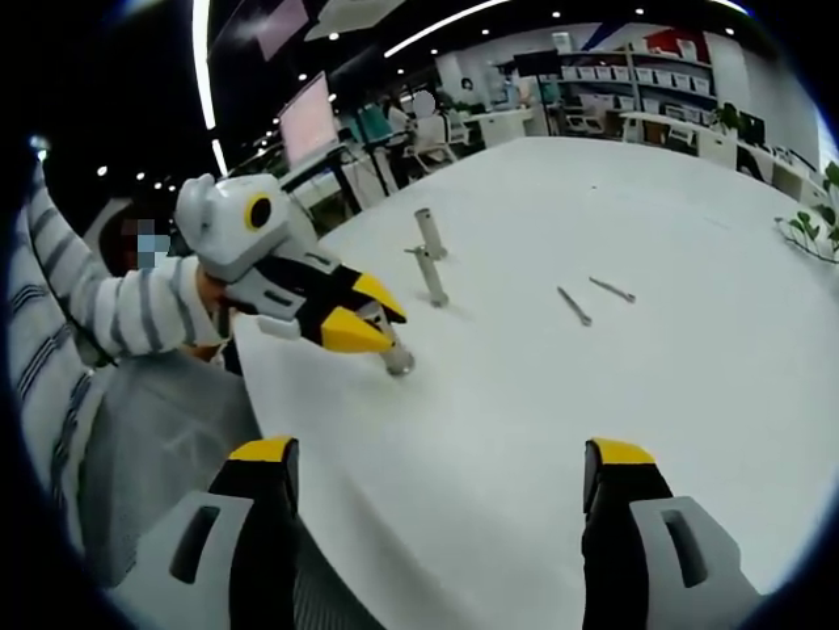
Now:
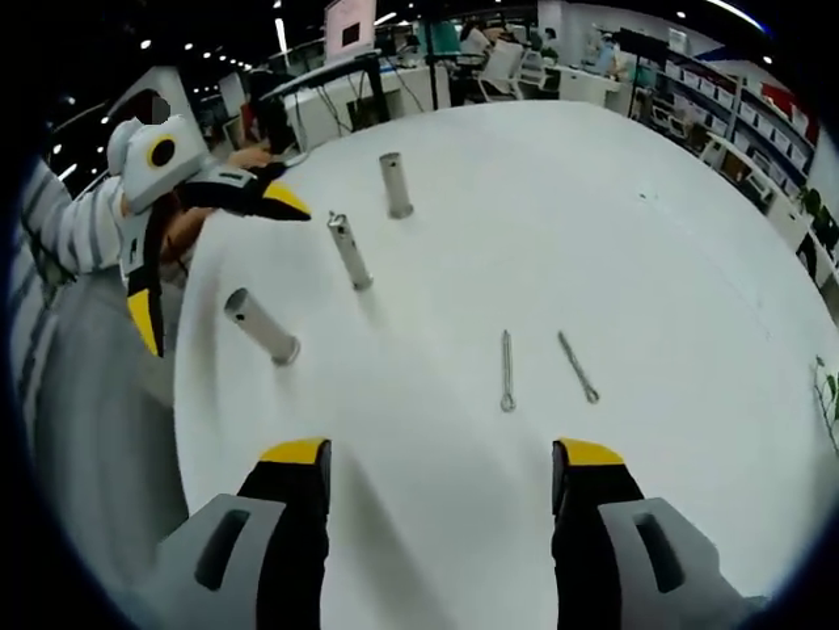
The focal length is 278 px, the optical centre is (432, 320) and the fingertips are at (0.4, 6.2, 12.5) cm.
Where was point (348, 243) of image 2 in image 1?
[429, 266]
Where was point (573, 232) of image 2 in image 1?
[562, 227]
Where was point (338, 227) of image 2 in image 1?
[424, 252]
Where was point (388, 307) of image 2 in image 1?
[470, 309]
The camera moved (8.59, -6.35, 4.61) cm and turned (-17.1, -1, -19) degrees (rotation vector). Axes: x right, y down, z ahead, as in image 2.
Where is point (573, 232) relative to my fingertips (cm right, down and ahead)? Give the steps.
In image 1: (562, 227)
Lens distortion: too large to triangulate
Depth: about 22.7 cm
Right of the camera: about 13.1 cm
Down from the camera: about -8.2 cm
From the fingertips = (right, down, depth) - fingertips = (13.1, -8.2, 22.7) - (0.4, 6.2, 12.5) = (12.7, -14.4, 10.2) cm
Between the fingers? no
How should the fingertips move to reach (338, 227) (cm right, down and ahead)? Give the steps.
In image 1: (424, 252)
Lens distortion: small
Without the rotation = (424, 252) rotated by (17.1, 1, 19) degrees = (469, 158)
Disparity in x = 469 - 338 = 131 px
Pixels from centre = 469 - 432 = 37 px
Depth = (focal length * move right - pixels from centre * move ahead) / disparity = (278 * 8.59 - 37 * 4.61) / 131 = (2388.02 - 170.57) / 131 = 2217.45 / 131 = 16.9 cm
Right of the camera: about -6.2 cm
Down from the camera: about -6.1 cm
From the fingertips = (right, down, depth) - fingertips = (-6.2, -6.1, 16.9) - (0.4, 6.2, 12.5) = (-6.6, -12.3, 4.4) cm
Between the fingers? no
